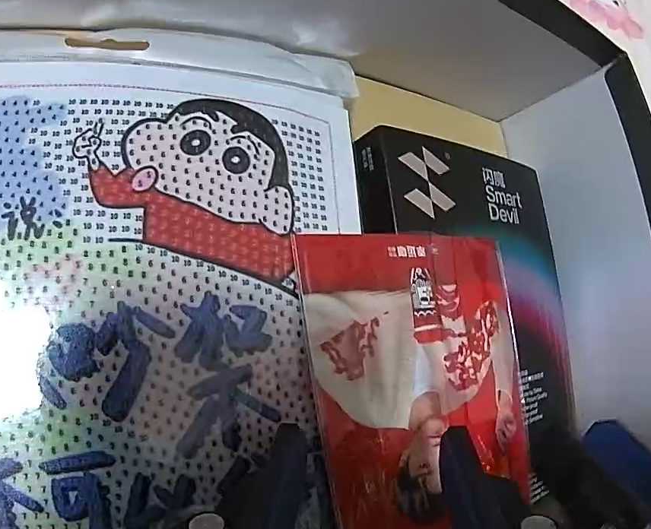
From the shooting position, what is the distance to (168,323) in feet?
0.371

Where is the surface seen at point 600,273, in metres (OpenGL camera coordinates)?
(0.128, -0.001, -0.192)

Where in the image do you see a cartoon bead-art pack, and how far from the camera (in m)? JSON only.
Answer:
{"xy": [69, 311], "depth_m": 0.102}

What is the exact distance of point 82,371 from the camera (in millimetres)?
100

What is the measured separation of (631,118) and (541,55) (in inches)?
2.00

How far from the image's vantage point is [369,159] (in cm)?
16.7

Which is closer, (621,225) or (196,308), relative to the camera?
(196,308)

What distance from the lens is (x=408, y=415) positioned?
0.139 m

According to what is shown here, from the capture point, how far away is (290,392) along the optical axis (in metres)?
0.125

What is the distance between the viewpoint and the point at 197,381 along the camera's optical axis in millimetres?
113

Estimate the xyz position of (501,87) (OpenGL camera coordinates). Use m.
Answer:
(0.084, 0.089, -0.208)

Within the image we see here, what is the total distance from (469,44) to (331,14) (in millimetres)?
60

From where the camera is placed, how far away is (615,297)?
18.4cm

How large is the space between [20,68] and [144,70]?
3.9cm

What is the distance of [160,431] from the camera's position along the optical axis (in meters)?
0.106

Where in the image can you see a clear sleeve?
(411, 402)

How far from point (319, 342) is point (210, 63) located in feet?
0.315

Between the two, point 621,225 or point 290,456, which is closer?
point 290,456

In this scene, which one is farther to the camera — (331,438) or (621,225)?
(621,225)
